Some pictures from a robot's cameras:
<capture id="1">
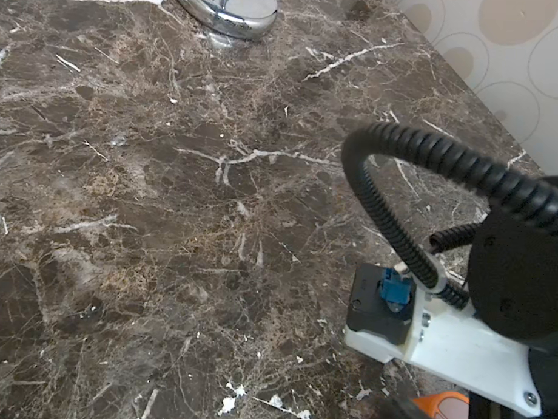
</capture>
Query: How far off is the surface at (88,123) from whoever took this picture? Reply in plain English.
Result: The surface at (88,123) appears at a camera distance of 31.3cm.
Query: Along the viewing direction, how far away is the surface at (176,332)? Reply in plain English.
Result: Looking through the camera, the surface at (176,332) is about 27.1cm away.
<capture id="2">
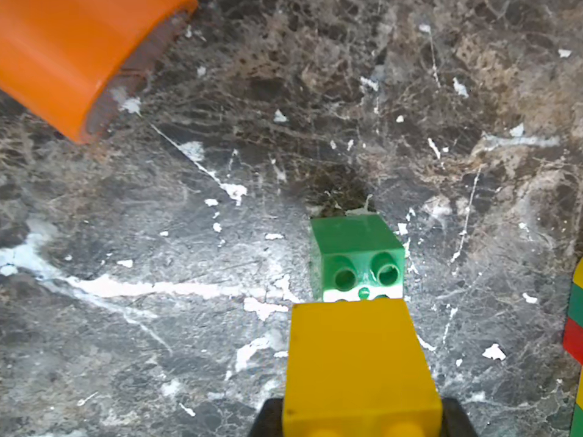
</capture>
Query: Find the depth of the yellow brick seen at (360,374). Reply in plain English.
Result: In camera coordinates, the yellow brick seen at (360,374) has a depth of 9.0cm.
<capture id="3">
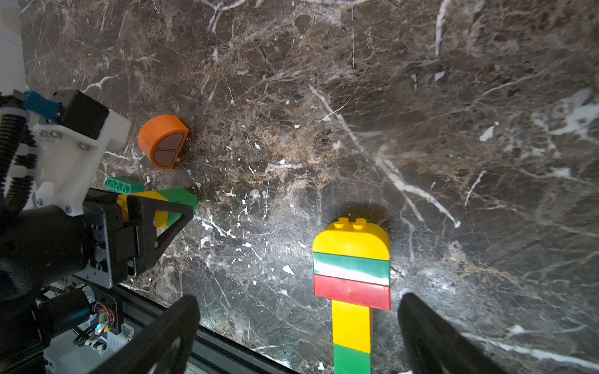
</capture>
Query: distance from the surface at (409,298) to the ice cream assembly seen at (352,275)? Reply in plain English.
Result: The surface at (409,298) and the ice cream assembly seen at (352,275) are 8.8cm apart.
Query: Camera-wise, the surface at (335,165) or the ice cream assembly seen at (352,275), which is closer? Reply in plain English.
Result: From the camera's viewpoint, the closer of the surface at (335,165) and the ice cream assembly seen at (352,275) is the ice cream assembly seen at (352,275).
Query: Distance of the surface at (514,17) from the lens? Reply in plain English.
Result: The z-distance from the camera to the surface at (514,17) is 14.4cm.
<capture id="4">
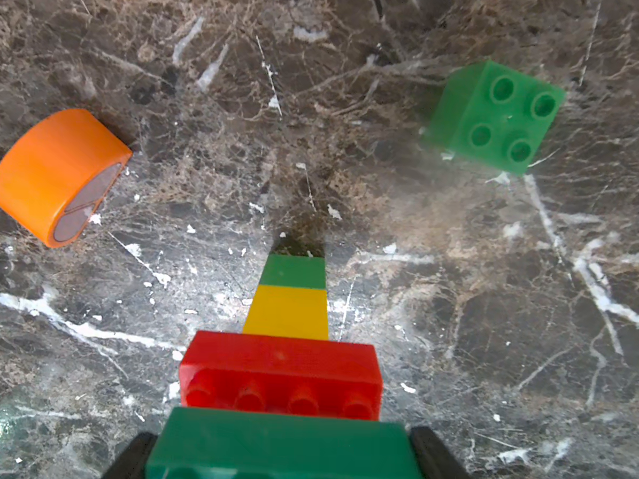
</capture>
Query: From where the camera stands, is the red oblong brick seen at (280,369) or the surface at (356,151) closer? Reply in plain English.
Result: Of the red oblong brick seen at (280,369) and the surface at (356,151), the one in front from the camera's view is the red oblong brick seen at (280,369).
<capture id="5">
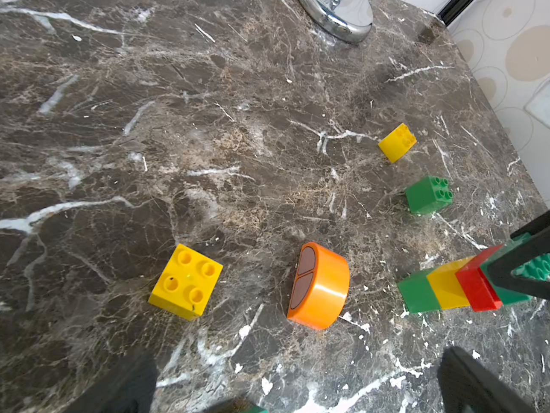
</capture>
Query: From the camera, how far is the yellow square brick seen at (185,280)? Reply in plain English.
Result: The yellow square brick seen at (185,280) sits 17.8cm from the camera.
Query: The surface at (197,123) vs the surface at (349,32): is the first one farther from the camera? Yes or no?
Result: no
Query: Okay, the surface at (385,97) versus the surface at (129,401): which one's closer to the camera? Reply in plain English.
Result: Of the surface at (129,401) and the surface at (385,97), the one nearer the lens is the surface at (129,401).
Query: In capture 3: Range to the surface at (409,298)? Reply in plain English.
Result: The distance between the lens and the surface at (409,298) is 8.9cm.
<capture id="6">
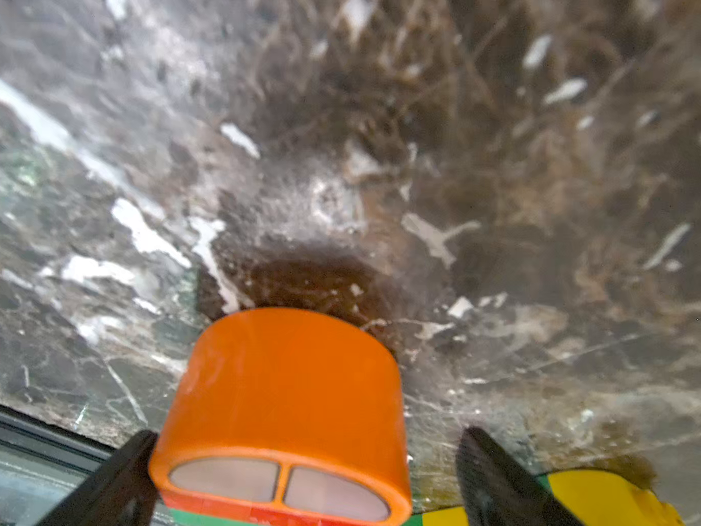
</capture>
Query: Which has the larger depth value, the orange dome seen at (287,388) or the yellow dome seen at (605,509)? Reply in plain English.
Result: Seen from the camera, of the orange dome seen at (287,388) and the yellow dome seen at (605,509) the further one is the yellow dome.
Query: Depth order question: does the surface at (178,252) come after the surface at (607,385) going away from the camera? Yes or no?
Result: no
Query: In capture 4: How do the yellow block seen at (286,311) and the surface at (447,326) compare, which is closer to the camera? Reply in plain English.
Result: Of the yellow block seen at (286,311) and the surface at (447,326), nearest the camera position is the yellow block seen at (286,311).
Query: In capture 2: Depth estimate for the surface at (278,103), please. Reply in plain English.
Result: Looking through the camera, the surface at (278,103) is about 16.6cm away.
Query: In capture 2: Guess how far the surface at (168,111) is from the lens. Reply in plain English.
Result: The estimated depth of the surface at (168,111) from the camera is 16.5cm.
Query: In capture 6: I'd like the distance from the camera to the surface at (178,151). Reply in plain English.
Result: From the lens, the surface at (178,151) is about 5.9cm away.
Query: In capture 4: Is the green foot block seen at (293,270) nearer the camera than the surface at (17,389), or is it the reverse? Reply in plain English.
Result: Looking at the green foot block seen at (293,270) and the surface at (17,389), the camera sits closer to the green foot block seen at (293,270).
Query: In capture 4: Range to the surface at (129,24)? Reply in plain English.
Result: Seen from the camera, the surface at (129,24) lies at a depth of 16.5cm.
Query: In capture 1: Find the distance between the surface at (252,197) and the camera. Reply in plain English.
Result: The surface at (252,197) sits 37.0cm from the camera.
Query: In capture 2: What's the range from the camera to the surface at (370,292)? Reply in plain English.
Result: The surface at (370,292) sits 14.9cm from the camera.
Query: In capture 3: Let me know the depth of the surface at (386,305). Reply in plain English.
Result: Relative to the camera, the surface at (386,305) sits at a depth of 16.5cm.
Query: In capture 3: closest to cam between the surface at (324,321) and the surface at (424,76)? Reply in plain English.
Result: Of the surface at (324,321) and the surface at (424,76), the one in front from the camera's view is the surface at (424,76).
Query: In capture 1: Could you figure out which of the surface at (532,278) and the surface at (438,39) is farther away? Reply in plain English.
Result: Between the surface at (532,278) and the surface at (438,39), the object deeper in the scene is the surface at (438,39).
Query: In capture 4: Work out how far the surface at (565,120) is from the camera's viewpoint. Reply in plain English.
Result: The distance from the camera to the surface at (565,120) is 18.2cm.
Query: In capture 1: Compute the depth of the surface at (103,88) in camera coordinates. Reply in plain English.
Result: The distance from the camera to the surface at (103,88) is 34.0cm.
